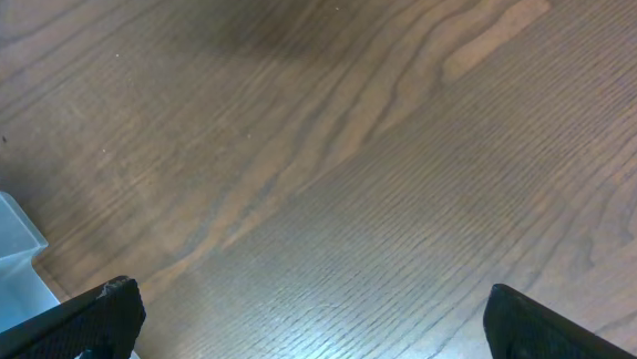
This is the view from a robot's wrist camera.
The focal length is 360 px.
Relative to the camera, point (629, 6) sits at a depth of 28.2cm.
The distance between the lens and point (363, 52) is 28.7cm.
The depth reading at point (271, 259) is 28.7cm.
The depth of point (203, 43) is 29.0cm.
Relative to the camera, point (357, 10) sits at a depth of 28.7cm.
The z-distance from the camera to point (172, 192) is 29.0cm.
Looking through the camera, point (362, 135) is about 28.6cm away.
